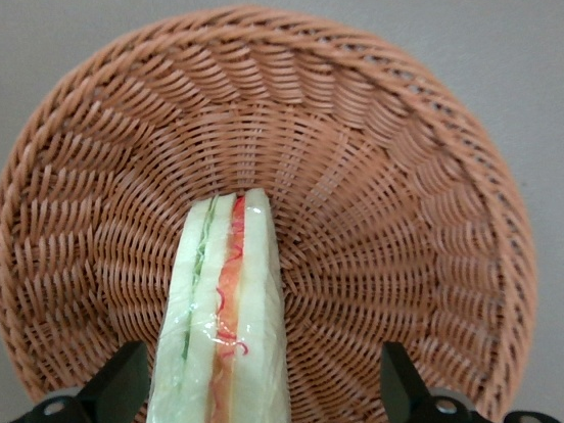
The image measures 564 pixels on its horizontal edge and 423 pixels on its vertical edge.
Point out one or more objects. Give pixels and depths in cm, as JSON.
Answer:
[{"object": "basket", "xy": [396, 226], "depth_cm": 23.0}, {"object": "sandwich", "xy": [221, 338], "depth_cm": 17.6}]

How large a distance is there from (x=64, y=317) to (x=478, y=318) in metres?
0.248

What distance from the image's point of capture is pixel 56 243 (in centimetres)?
24.5

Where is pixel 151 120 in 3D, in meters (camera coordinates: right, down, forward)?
(-0.077, -0.054, 0.238)

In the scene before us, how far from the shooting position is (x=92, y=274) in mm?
267

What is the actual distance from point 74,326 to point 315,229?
168 millimetres

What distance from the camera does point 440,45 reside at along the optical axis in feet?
0.738

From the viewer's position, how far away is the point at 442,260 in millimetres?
227

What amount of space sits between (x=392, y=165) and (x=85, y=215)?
0.630 ft

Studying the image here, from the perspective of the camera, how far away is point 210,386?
166 mm

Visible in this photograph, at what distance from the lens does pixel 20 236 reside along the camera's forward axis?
0.754 feet

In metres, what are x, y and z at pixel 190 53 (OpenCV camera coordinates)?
(-0.045, -0.078, 0.198)

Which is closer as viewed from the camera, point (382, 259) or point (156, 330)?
point (382, 259)

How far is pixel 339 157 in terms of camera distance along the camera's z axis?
22.8 cm

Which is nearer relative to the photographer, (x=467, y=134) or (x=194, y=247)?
(x=467, y=134)

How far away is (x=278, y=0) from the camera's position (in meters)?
0.234

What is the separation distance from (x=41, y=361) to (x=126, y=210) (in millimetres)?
103

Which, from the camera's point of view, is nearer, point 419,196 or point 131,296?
point 419,196
